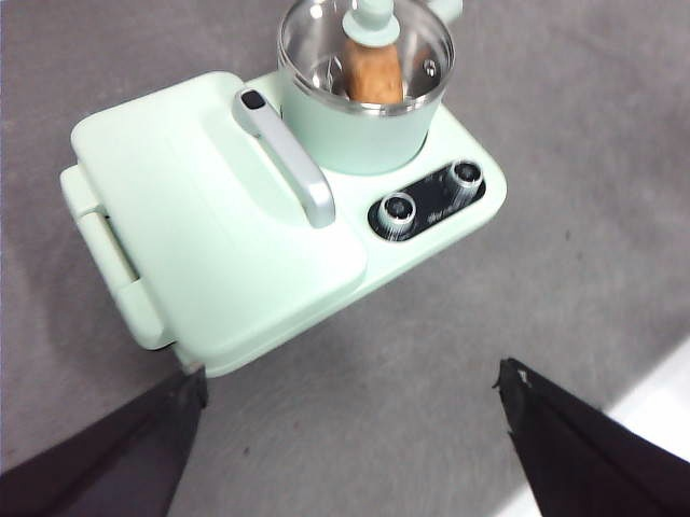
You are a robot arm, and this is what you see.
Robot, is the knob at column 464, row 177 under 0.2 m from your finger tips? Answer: no
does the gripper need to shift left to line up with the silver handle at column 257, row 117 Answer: yes
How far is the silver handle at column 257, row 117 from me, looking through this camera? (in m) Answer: 0.40 m from the camera.
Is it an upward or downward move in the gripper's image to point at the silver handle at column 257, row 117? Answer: Looks like up.
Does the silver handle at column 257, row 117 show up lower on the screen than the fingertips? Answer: No.
